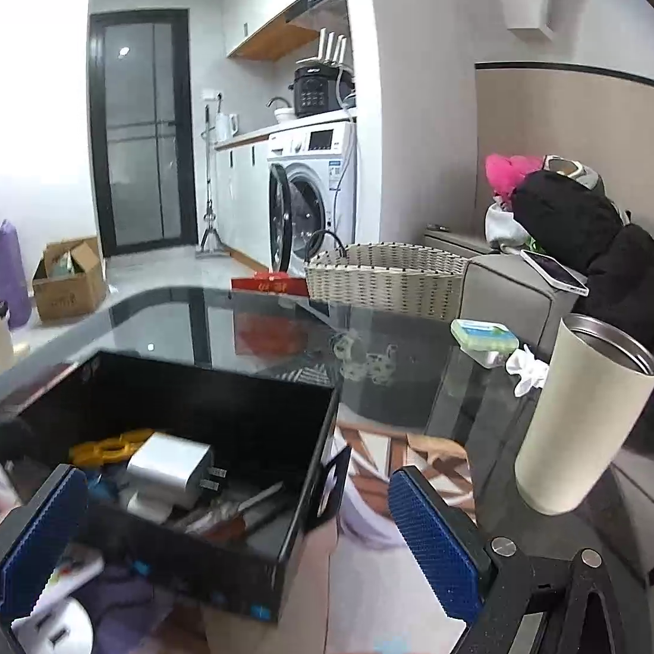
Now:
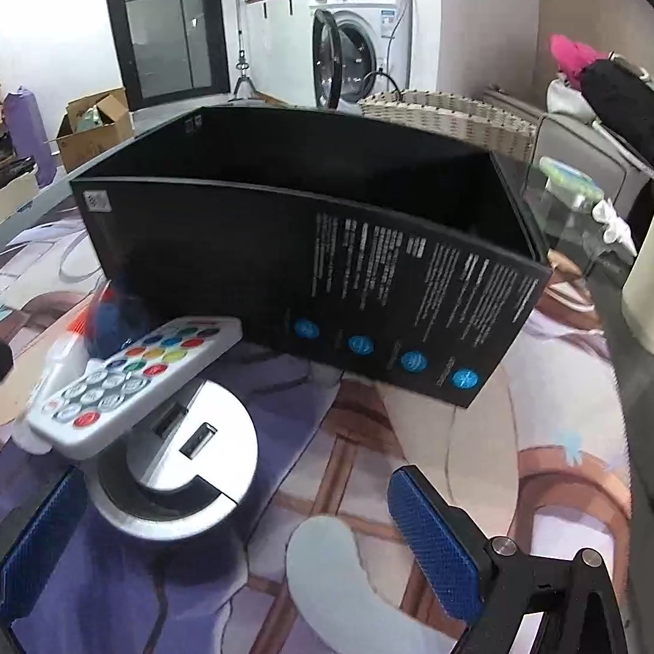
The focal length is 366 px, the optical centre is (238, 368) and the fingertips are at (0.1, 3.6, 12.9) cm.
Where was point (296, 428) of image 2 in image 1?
[132, 635]
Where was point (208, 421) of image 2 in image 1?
[66, 627]
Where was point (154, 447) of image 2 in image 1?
[34, 635]
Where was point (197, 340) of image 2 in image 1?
[69, 569]
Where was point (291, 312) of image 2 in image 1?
[129, 556]
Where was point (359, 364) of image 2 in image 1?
[187, 593]
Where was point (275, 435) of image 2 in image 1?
[118, 638]
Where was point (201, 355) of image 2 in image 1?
[69, 581]
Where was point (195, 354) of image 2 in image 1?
[66, 580]
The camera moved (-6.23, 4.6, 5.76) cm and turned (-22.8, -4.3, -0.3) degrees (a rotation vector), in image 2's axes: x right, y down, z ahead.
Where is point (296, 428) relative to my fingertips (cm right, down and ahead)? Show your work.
Match in image 1: (132, 635)
Lens distortion: too large to triangulate
Depth by eye ≈ 13.3 cm
Right of the camera = (x - centre x) · depth / focal length = (296 - 238) · 13.3 / 366 = 2.1 cm
Down from the camera = (y - centre y) · depth / focal length = (428 - 368) · 13.3 / 366 = 2.2 cm
Offset = (right, down, depth) - fingertips = (2.1, 2.2, 13.3) - (0.1, 3.6, 12.9) = (2.0, -1.4, 0.4) cm
Would closing now pinch that exact spot? maybe
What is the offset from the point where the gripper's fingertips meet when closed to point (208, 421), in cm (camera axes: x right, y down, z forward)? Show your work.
Match in image 1: (66, 627)
Lens distortion: too large to triangulate
Depth by eye ≈ 11.6 cm
Right of the camera = (x - centre x) · depth / focal length = (208 - 238) · 11.6 / 366 = -1.0 cm
Down from the camera = (y - centre y) · depth / focal length = (421 - 368) · 11.6 / 366 = 1.7 cm
Offset = (right, down, depth) - fingertips = (-1.0, 1.7, 11.6) - (0.1, 3.6, 12.9) = (-1.1, -1.9, -1.3) cm
Would closing now pinch that exact spot? no
